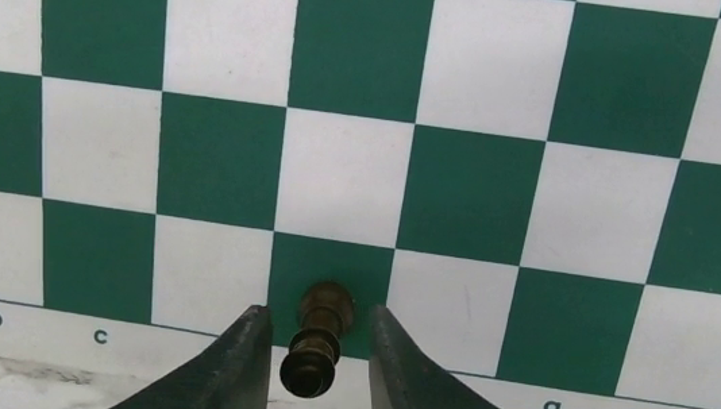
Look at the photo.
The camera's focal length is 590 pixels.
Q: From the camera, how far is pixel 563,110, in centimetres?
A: It's about 16.5 centimetres away.
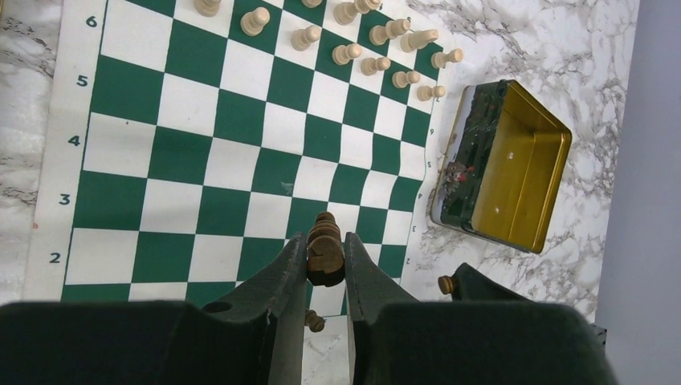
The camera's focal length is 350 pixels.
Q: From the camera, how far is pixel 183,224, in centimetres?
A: It's about 25.3 centimetres away.
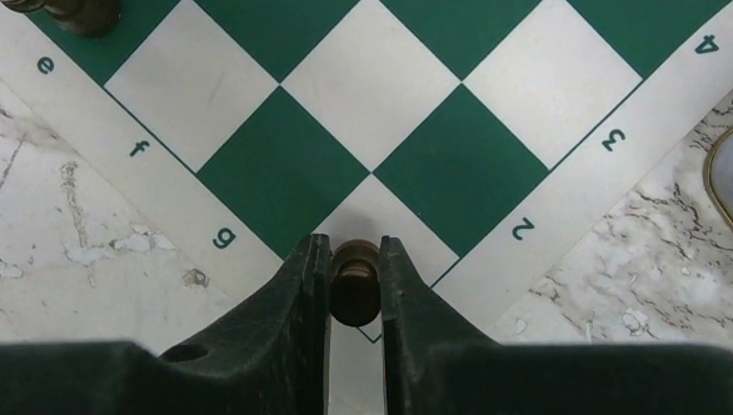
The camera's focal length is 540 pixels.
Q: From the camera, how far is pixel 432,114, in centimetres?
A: It's about 15.6 centimetres away.
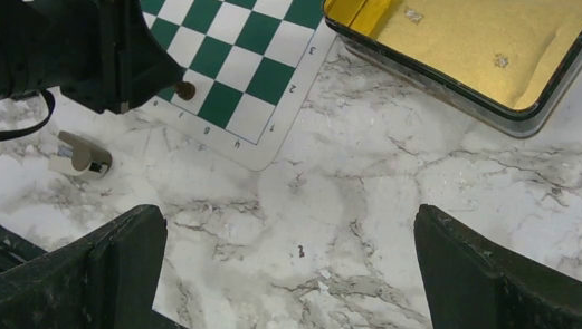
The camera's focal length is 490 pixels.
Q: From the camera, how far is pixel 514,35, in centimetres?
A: It's about 33.6 centimetres away.
